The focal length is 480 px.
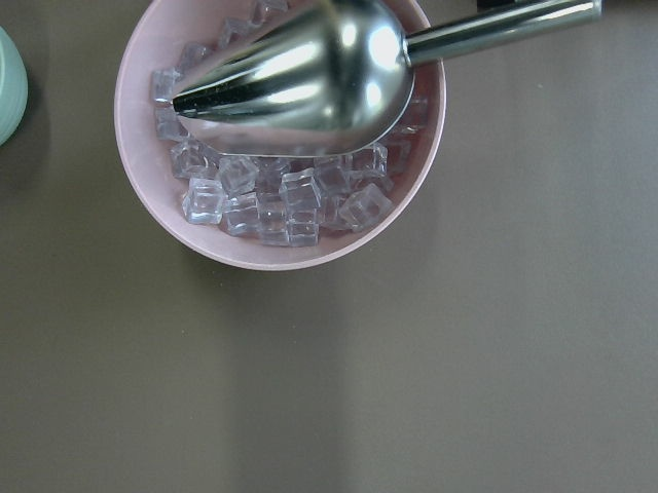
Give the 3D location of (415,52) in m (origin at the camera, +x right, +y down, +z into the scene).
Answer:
(0.047, -0.105, 0.261)

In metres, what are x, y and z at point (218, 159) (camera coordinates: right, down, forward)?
(-0.075, -0.058, 0.321)

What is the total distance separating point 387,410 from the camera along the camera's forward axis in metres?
0.361

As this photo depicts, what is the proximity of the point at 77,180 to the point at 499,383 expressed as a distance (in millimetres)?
374

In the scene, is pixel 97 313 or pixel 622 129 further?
pixel 97 313

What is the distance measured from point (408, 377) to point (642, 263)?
0.189 meters

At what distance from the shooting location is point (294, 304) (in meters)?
0.372

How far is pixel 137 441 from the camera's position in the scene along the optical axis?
15.03 inches

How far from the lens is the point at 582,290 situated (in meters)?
0.348

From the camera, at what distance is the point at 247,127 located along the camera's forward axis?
295mm

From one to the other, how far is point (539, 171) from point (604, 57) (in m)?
0.098

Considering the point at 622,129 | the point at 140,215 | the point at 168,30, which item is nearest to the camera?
the point at 168,30

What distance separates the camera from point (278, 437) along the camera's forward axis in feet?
1.211

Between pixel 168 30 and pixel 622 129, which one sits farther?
pixel 622 129

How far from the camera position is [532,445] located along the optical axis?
1.140 feet

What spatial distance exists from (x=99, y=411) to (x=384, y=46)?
0.351 metres

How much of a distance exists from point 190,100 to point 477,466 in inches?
12.86

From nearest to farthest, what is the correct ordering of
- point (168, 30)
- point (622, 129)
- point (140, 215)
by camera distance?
point (168, 30) → point (622, 129) → point (140, 215)

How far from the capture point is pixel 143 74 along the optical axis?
308 millimetres

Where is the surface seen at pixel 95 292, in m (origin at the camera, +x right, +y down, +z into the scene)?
(-0.194, 0.039, 0.391)

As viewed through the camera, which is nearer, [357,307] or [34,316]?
[357,307]

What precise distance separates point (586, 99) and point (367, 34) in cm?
19.6

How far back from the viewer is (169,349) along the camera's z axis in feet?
1.254
